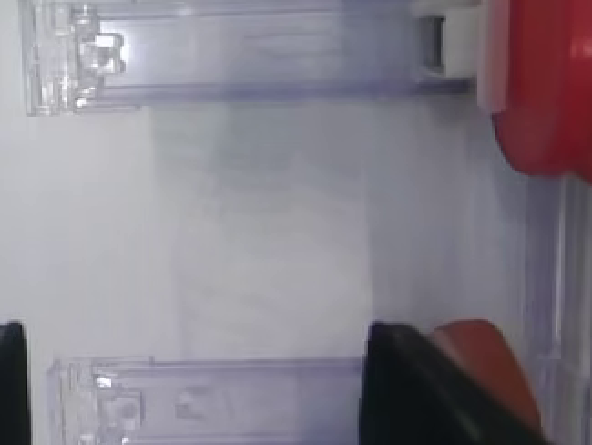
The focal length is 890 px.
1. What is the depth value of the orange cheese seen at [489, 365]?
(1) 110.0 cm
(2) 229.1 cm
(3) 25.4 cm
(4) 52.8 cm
(3) 25.4 cm
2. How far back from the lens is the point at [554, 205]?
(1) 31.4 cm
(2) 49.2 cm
(1) 31.4 cm
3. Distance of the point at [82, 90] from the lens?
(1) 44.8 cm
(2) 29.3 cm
(2) 29.3 cm
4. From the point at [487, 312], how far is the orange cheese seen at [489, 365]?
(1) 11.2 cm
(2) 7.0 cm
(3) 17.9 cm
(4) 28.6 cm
(2) 7.0 cm
